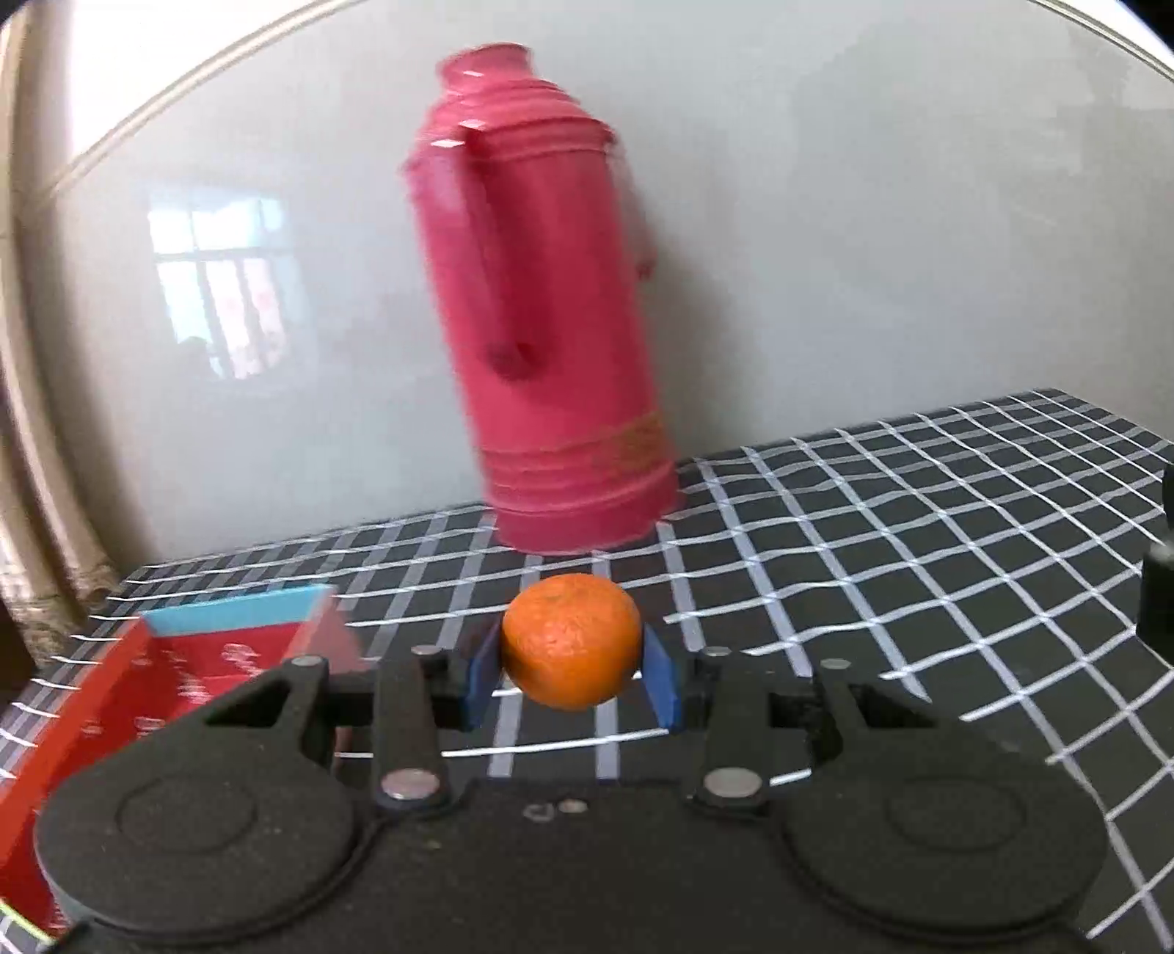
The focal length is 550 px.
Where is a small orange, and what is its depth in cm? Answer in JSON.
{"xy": [571, 641], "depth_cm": 13.4}
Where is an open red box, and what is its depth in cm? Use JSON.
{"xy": [139, 690], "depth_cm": 26.0}
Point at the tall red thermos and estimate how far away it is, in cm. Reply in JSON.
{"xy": [547, 323], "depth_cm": 32.3}
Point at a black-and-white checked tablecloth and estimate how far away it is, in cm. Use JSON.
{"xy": [916, 557], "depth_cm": 28.0}
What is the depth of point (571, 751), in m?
0.221
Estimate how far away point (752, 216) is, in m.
0.432
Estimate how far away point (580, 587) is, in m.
0.145
